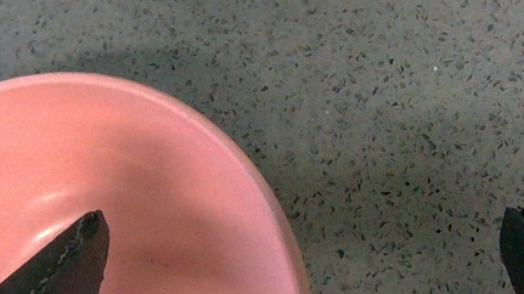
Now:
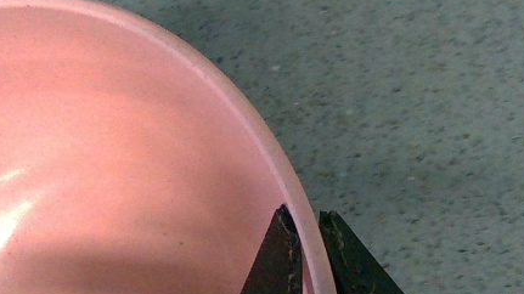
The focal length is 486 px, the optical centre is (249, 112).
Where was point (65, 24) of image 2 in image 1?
moved
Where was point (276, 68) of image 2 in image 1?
out of view
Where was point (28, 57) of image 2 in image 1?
moved
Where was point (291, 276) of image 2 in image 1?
on the gripper
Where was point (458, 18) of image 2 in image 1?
out of view
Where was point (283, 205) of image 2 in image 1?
on the gripper
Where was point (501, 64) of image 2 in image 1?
out of view
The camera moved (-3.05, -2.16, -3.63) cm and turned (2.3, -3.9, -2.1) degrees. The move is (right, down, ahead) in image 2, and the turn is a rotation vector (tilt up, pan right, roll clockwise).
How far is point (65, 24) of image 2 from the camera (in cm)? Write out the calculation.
Match in image 1: it moved, so can't triangulate
Depth: about 9.9 cm
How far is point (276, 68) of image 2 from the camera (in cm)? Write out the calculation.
Match in image 1: out of view, so can't triangulate
Depth: about 23.7 cm
